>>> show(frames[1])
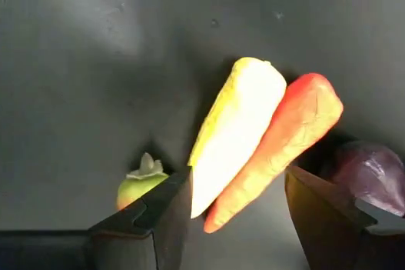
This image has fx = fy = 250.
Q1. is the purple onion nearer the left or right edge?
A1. right

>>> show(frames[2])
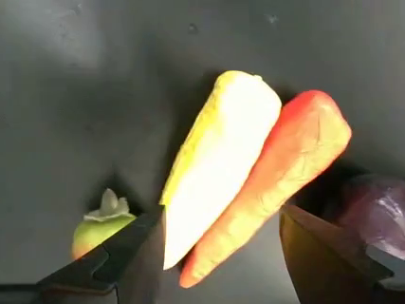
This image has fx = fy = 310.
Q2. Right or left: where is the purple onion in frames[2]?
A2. right

